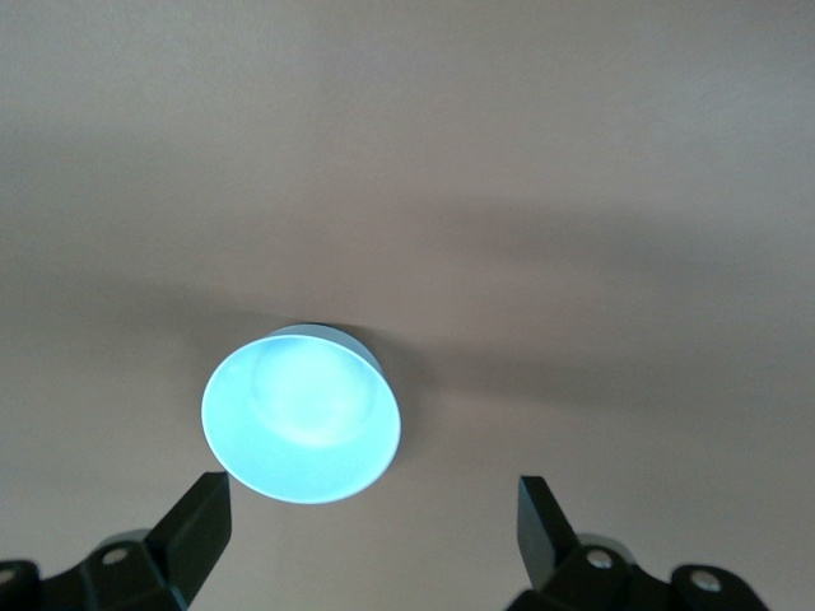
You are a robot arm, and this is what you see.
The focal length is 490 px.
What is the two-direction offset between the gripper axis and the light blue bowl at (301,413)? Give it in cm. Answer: 6.4 cm left; 3.5 cm down
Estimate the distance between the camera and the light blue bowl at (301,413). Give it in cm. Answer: About 34.4 cm
